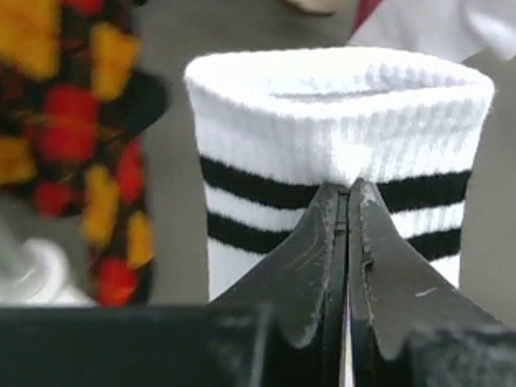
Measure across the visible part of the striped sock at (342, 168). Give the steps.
Actual size ≈ 6.2 cm
Edges: (204, 176), (472, 161)
Apparent size = √((472 − 204)² + (176 − 161)²) = 268 px
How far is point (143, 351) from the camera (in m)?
0.033
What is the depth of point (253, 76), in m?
0.142
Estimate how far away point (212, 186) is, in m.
0.154
